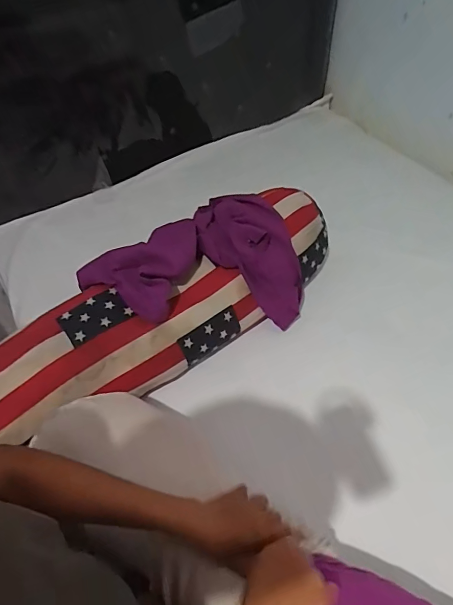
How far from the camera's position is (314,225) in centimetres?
86.7

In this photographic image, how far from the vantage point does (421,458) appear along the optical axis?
712mm

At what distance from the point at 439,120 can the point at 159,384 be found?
104.4 centimetres

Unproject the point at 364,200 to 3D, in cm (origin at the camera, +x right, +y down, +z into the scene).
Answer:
(44.4, -32.7, 127.7)

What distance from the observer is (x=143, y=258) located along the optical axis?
0.750m

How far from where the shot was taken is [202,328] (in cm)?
75.9

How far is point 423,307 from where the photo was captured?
0.900m

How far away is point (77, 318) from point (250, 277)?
336mm

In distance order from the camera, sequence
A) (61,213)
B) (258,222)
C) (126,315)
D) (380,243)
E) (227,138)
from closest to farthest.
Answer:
(126,315) < (258,222) < (380,243) < (61,213) < (227,138)

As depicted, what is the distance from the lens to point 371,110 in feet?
4.059

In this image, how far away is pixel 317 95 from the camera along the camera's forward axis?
1.375 m

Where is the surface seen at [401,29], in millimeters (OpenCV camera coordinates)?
(473, -736, 1075)

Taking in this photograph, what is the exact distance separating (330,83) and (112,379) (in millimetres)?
1232

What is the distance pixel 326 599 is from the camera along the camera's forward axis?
0.399 meters

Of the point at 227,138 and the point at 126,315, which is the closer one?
the point at 126,315

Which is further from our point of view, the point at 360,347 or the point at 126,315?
the point at 360,347

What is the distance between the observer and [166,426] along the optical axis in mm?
584

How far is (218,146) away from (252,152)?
0.143 meters

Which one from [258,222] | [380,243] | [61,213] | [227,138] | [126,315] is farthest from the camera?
[227,138]

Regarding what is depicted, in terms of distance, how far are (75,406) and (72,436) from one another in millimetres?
51

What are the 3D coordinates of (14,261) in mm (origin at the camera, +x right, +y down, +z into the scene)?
(-628, -122, 1178)

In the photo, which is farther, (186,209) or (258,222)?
(186,209)

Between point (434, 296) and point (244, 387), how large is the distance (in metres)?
0.506
